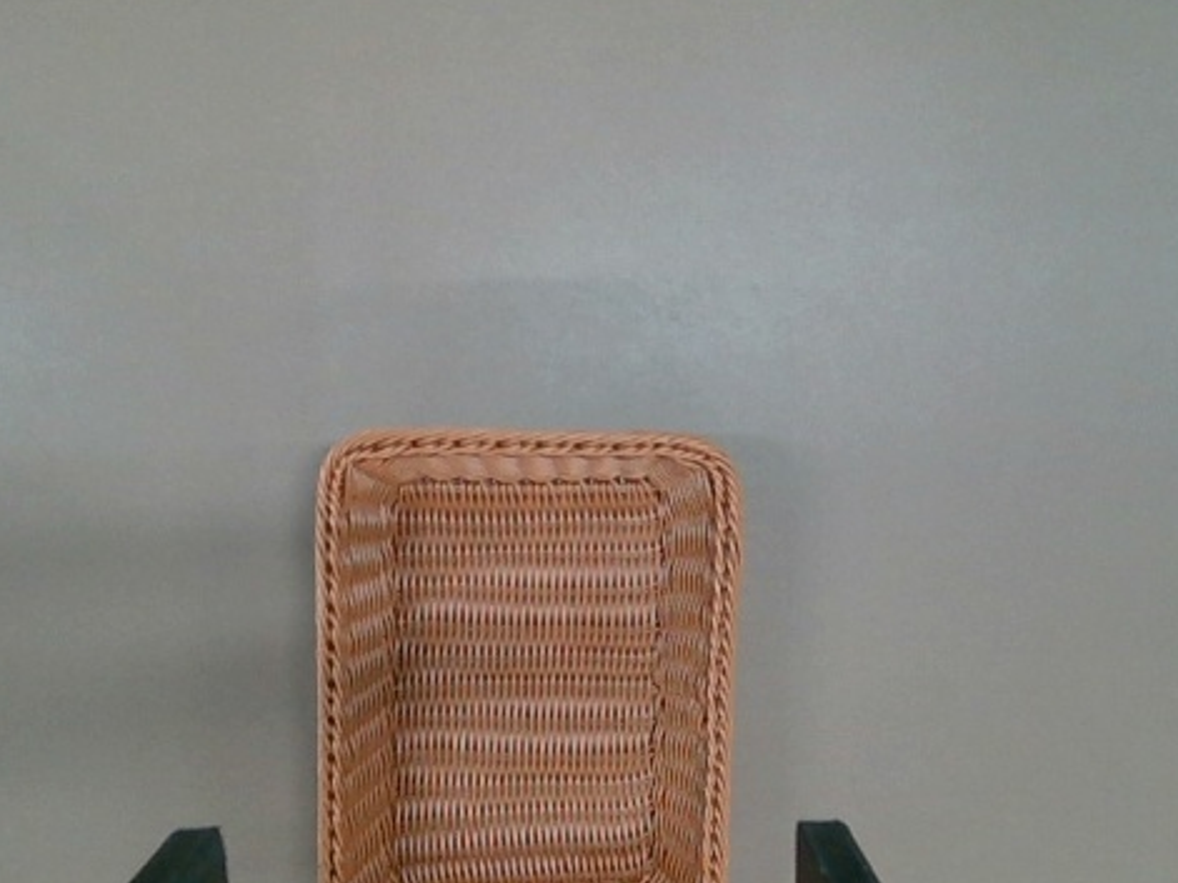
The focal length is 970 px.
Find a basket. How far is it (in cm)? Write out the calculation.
Pixel: (528, 591)
Edges: (321, 710), (729, 710)
Apparent size = 729 - 321 = 408 px
Real size ~ 24.0 cm
Distance = focal length * real size / apparent size = 970 * 24.0 / 408 = 57.1 cm
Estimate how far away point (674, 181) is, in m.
0.594
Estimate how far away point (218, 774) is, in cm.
62.2
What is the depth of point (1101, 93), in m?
0.596
